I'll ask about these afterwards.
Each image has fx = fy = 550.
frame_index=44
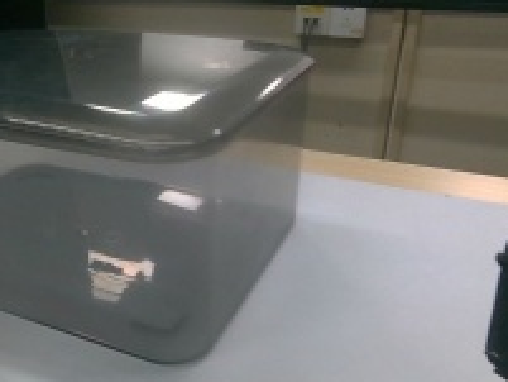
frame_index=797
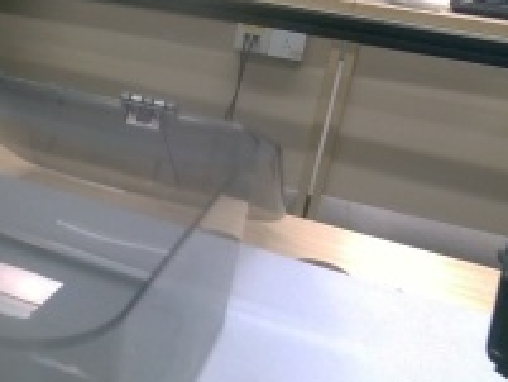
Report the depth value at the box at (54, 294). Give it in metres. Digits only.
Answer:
0.275
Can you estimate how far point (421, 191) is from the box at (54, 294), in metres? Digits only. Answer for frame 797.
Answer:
1.310
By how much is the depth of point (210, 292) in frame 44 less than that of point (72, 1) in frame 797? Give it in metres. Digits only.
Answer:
1.211
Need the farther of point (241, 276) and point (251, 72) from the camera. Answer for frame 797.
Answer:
point (251, 72)
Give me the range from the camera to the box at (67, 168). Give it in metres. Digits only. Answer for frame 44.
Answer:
0.200
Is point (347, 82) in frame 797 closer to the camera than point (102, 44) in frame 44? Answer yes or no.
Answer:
no
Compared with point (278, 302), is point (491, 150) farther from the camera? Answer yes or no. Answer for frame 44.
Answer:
yes
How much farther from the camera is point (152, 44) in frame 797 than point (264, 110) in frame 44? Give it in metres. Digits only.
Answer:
1.200
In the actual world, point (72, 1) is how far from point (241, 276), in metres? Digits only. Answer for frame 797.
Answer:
1.334
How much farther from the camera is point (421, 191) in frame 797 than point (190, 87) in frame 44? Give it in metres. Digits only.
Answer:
1.241
